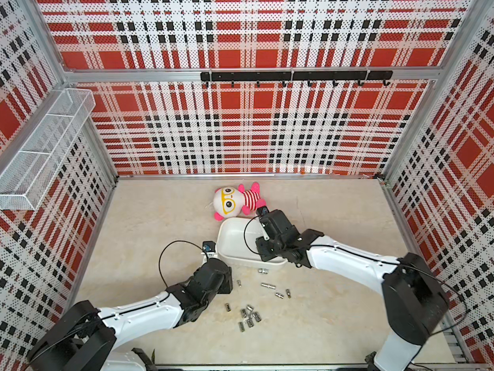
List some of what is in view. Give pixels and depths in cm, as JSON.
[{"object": "black hook rail", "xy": [232, 76], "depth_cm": 89.6}]
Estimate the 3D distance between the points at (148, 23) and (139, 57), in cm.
10.6
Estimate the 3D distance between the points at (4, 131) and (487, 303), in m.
1.32
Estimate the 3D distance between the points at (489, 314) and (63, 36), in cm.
141.5
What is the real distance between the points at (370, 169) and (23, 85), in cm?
125.4
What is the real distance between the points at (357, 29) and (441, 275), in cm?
81.8
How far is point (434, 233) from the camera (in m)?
0.98
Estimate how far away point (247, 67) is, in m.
0.92
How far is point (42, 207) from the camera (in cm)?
84.0
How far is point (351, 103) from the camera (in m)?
1.03
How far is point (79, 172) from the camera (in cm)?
104.7
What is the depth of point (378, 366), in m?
0.64
